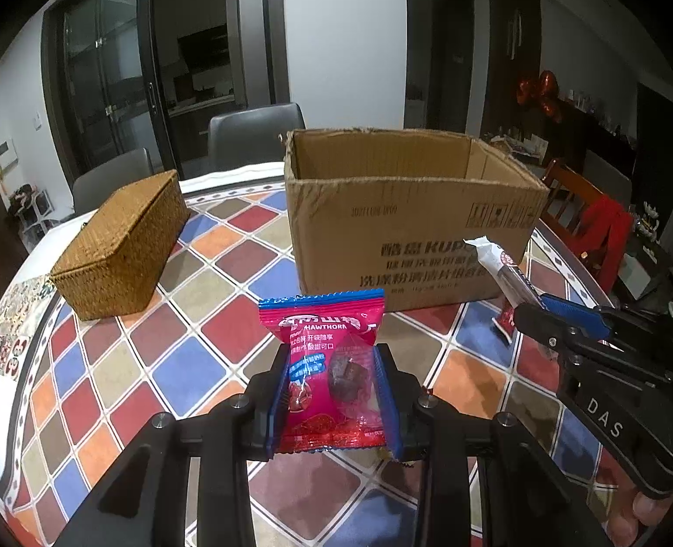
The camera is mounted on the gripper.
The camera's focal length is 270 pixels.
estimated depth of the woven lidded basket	238 mm
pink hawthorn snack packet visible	Yes
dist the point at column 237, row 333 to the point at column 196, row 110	3447 mm
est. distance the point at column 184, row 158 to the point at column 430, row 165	3571 mm
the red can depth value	Not found
